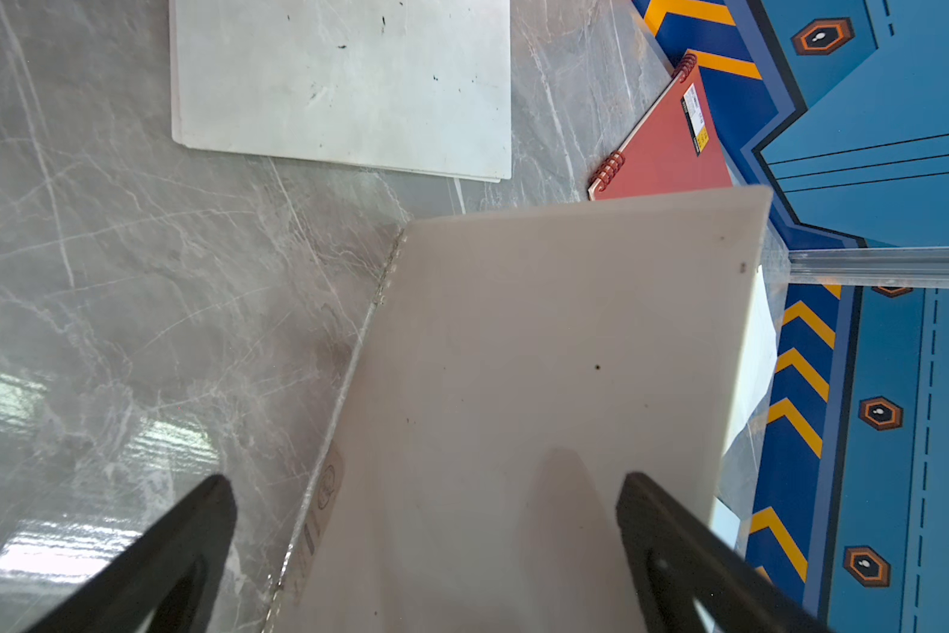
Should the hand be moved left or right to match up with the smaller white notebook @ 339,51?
Left
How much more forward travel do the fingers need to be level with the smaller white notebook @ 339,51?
About 194 millimeters
